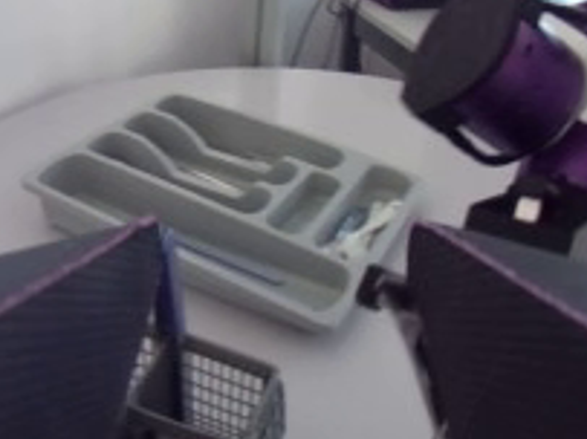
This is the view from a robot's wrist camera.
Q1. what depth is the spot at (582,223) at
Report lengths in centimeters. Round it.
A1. Around 25 cm

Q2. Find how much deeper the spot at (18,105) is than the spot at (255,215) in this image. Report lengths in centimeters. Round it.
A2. Around 26 cm

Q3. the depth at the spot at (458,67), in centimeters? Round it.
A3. Around 25 cm

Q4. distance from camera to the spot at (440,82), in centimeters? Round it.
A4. Around 25 cm

